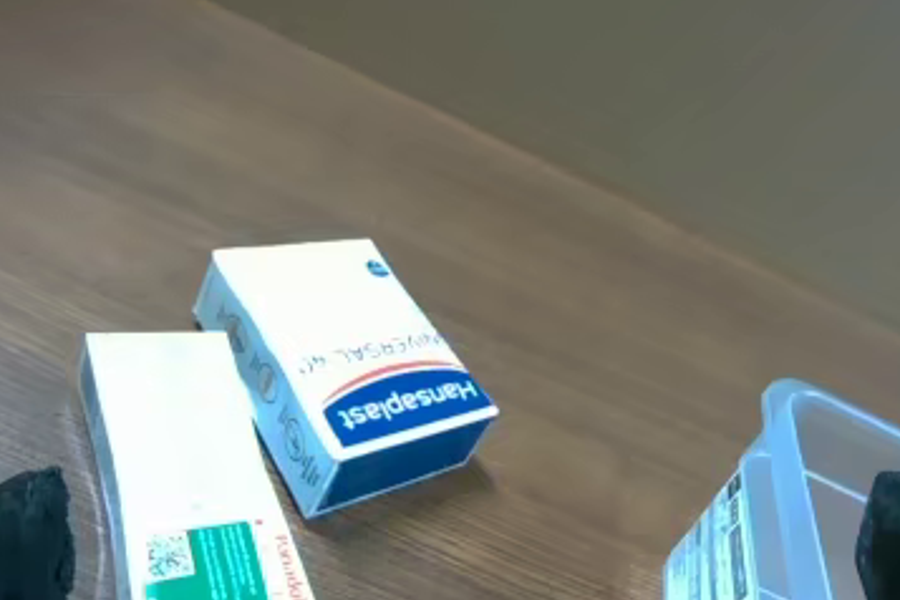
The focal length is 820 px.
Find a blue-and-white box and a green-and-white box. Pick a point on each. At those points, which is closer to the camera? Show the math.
Blue-and-white box: pixel (349, 374), depth ≈ 29.9 cm
Green-and-white box: pixel (197, 525), depth ≈ 24.2 cm
Compare the depths: 24.2 < 29.9
Answer: green-and-white box
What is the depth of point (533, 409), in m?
0.394
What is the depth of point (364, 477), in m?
0.291
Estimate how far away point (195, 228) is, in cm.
40.1
